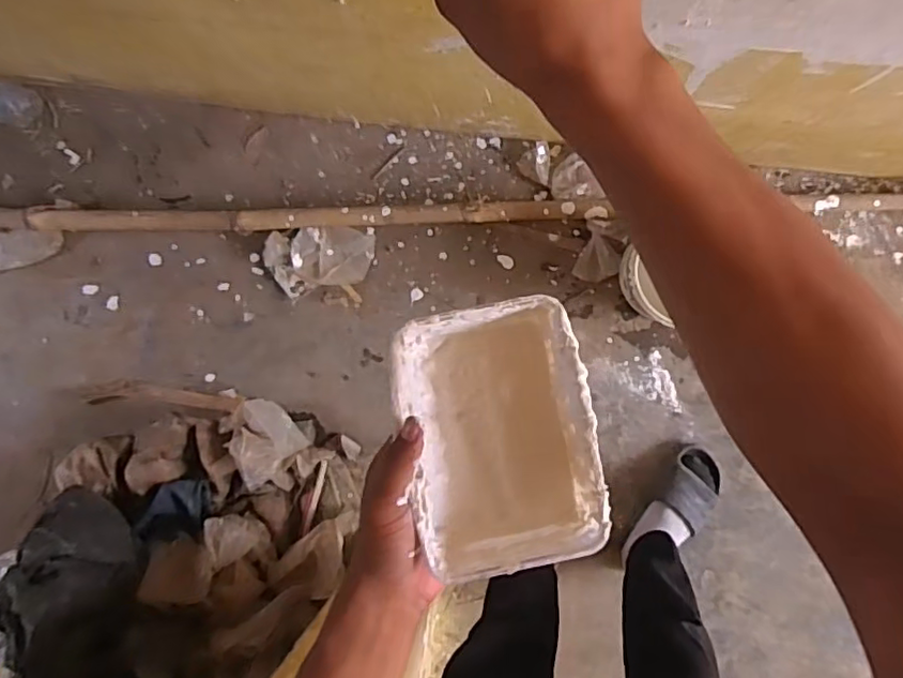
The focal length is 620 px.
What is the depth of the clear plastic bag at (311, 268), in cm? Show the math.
Opposite edges: (261, 257), (374, 258)
True size ≈ 21.2 cm
Apparent size = √((374 - 261)² + (258 - 257)²) = 113 px
Depth = focal length · true size / apparent size = 620 · 21.2 / 113 = 116.3 cm
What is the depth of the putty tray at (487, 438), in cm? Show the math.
Opposite edges: (476, 307), (525, 570)
True size ≈ 18.4 cm
Apparent size = √((525 - 476)² + (570 - 307)²) = 268 px
Depth = focal length · true size / apparent size = 620 · 18.4 / 268 = 42.6 cm
